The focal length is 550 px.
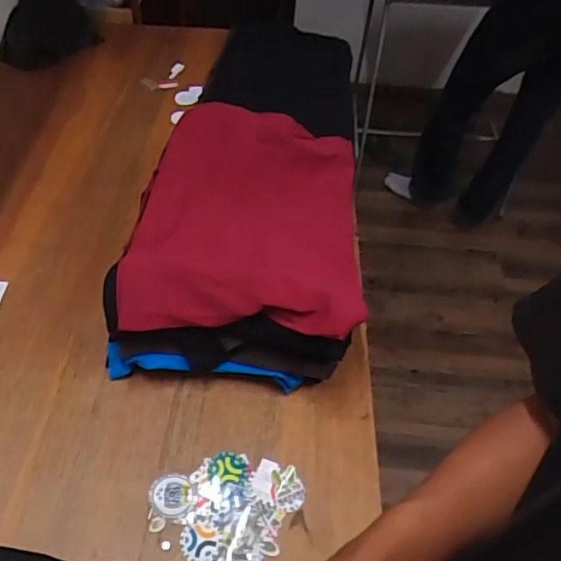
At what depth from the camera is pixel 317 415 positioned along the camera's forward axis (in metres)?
0.82

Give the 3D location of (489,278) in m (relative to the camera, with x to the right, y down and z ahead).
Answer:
(0.789, -0.005, 2.156)

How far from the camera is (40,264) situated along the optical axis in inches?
36.10

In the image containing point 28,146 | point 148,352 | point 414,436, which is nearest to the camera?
point 148,352

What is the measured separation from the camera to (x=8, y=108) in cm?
113.5

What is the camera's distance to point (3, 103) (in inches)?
44.83

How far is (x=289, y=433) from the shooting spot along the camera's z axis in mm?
789

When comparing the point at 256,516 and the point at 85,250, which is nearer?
the point at 256,516

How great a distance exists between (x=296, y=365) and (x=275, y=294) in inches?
4.77

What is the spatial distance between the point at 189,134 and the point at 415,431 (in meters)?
1.17

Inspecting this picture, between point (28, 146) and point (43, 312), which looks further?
point (28, 146)

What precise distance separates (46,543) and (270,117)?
0.78m

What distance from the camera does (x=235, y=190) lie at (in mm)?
934

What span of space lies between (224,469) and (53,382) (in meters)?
0.29

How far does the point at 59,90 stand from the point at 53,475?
2.860 feet

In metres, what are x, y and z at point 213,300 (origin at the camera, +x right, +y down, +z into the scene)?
(-0.091, 0.028, 0.739)

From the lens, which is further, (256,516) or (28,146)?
(28,146)

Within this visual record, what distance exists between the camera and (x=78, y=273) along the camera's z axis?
0.93m

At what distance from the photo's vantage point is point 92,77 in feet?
4.14

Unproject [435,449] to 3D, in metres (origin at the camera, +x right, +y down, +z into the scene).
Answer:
(0.460, 0.504, 1.664)

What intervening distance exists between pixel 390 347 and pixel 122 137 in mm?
1109

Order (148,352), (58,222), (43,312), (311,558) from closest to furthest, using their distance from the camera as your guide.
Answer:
(311,558)
(148,352)
(43,312)
(58,222)

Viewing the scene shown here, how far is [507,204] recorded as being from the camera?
2421 millimetres
